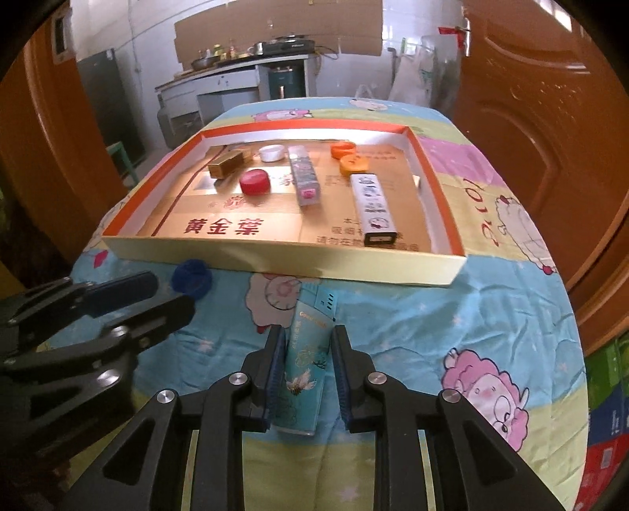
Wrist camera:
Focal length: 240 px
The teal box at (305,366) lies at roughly 0.12 m from the camera.
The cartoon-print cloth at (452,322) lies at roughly 0.13 m from the camera.
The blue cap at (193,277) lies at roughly 0.16 m from the camera.
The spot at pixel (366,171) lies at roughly 0.23 m from the camera.
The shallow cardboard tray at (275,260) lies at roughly 0.15 m from the camera.
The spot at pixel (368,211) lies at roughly 0.18 m from the camera.
